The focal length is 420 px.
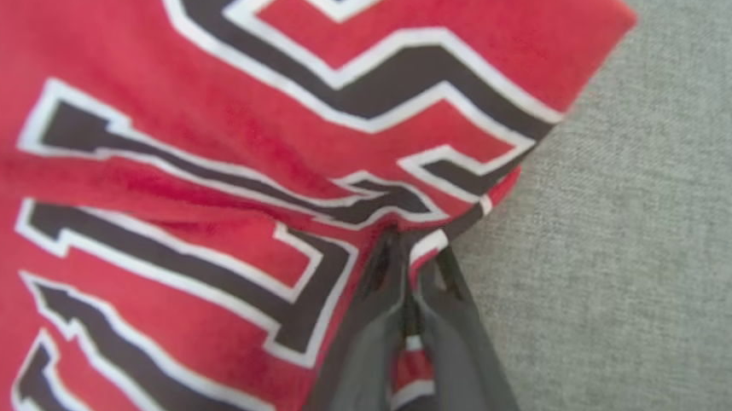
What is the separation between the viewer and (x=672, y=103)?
99 mm

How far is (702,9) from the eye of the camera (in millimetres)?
104

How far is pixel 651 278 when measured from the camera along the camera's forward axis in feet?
0.300

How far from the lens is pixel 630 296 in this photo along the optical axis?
0.301ft

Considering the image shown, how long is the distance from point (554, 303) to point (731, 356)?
0.148ft

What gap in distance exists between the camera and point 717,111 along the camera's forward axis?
0.097 meters

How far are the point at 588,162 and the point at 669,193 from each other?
0.022m

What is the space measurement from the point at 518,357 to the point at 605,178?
0.050 meters

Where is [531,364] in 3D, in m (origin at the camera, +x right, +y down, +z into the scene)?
(0.039, 0.038, 0.093)

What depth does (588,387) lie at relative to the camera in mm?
90

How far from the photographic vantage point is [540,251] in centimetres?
9.7

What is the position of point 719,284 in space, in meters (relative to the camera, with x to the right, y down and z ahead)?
(0.086, 0.019, 0.089)

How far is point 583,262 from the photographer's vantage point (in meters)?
0.095

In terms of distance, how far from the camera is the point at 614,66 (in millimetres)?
103

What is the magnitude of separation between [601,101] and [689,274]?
0.160 ft

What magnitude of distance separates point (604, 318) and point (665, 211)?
3.1cm

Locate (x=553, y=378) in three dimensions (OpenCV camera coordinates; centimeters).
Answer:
(4.4, 4.1, 9.1)
